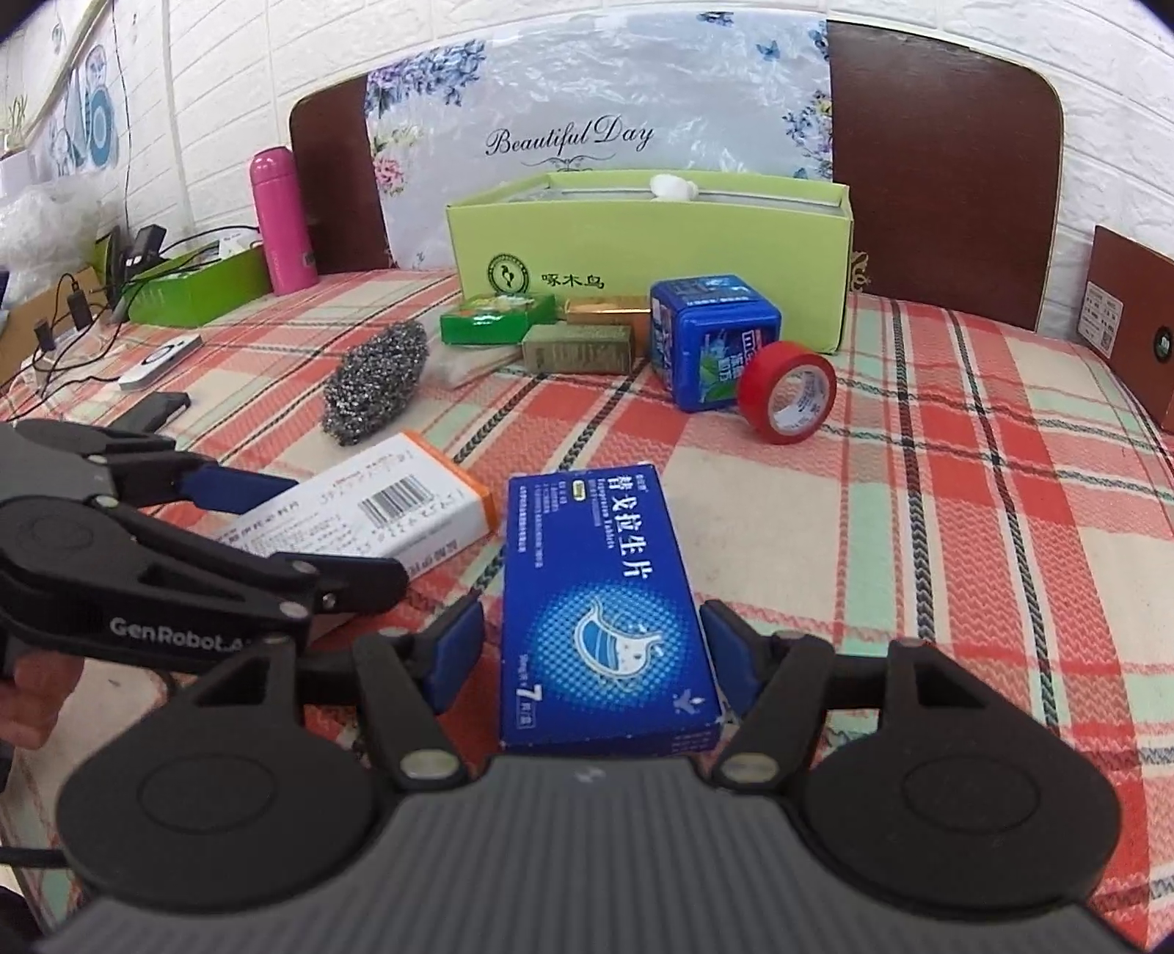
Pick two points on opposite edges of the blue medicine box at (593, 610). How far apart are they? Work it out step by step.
Real span ≈ 4.9 cm
Edges: (503, 611), (695, 609)
Span in the image = √((695 − 503)² + (611 − 609)²) = 192 px
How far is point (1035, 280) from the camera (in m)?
0.33
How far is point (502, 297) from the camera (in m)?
0.35
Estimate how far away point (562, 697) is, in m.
0.12
